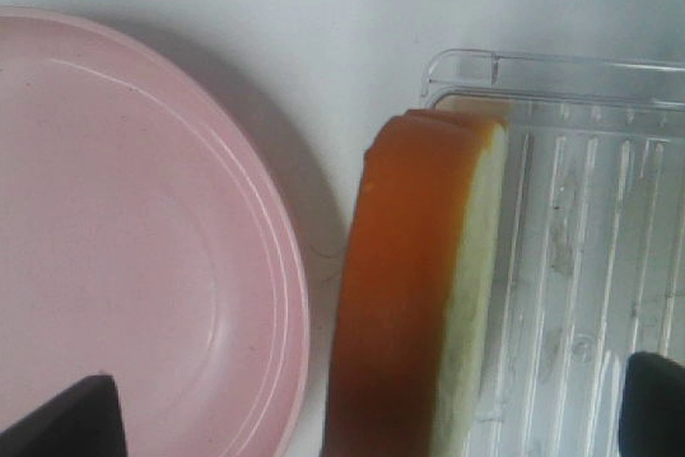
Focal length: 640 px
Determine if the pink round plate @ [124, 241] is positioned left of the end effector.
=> Yep.
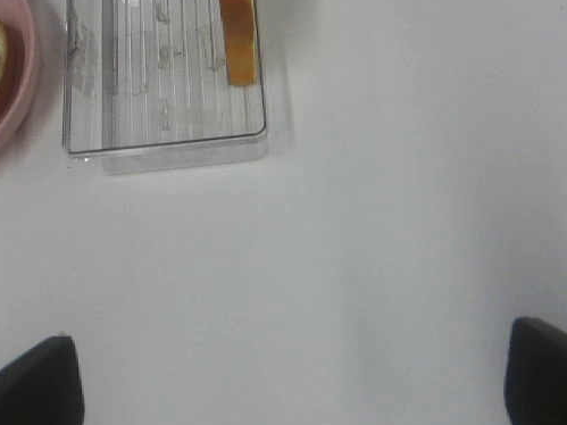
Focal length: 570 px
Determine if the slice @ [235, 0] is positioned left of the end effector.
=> Yep.
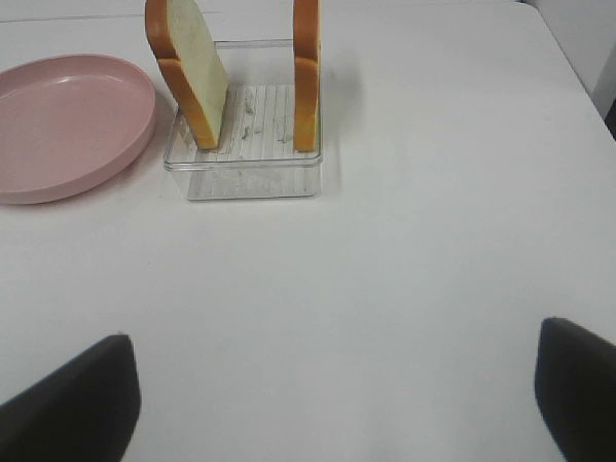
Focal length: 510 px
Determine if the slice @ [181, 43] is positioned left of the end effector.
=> Yep.
